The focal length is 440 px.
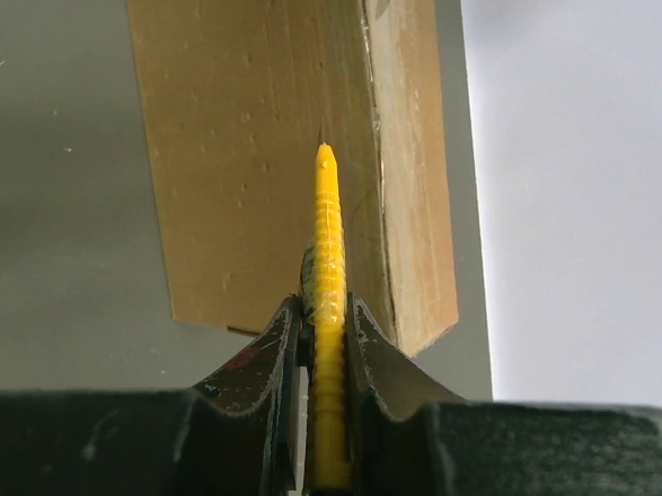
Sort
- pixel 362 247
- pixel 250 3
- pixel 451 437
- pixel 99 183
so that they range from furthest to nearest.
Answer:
pixel 99 183 → pixel 250 3 → pixel 362 247 → pixel 451 437

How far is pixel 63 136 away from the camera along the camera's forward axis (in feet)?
0.849

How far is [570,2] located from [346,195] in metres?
0.628

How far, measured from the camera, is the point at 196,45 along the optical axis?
0.245m

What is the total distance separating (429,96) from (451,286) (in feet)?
0.313

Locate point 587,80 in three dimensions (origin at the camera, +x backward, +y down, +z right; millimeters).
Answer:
(-622, -241, 368)

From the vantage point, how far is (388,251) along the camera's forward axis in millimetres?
186

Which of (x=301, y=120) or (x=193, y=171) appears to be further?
(x=193, y=171)

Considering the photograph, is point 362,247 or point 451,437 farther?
point 362,247

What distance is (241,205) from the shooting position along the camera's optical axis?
24.3 centimetres

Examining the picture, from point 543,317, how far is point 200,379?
607 mm

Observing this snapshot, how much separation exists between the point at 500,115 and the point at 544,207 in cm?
16.5

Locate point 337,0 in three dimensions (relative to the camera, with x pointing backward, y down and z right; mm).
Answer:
(-179, -101, 3)

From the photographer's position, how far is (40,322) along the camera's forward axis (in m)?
0.250

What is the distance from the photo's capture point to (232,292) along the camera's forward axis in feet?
0.858

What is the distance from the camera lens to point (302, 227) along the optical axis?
0.215 m

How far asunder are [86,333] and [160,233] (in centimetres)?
7.8

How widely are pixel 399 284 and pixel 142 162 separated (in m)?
0.201

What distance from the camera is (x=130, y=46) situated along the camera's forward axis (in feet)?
0.946

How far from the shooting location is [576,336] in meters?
0.705

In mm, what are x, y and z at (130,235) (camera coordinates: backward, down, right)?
(-289, -8, -131)

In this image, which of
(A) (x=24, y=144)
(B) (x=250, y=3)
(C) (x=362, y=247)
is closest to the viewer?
(C) (x=362, y=247)
